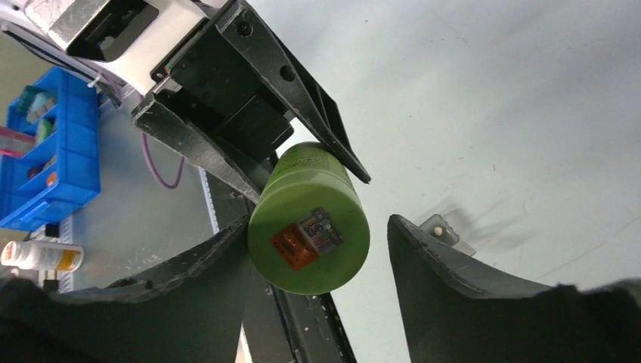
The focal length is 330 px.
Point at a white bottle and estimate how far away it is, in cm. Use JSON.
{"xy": [29, 255], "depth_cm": 54.5}
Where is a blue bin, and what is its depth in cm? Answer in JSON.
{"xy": [36, 204], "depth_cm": 60.8}
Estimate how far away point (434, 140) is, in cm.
41.1
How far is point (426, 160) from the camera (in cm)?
40.7
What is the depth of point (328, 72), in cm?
51.5
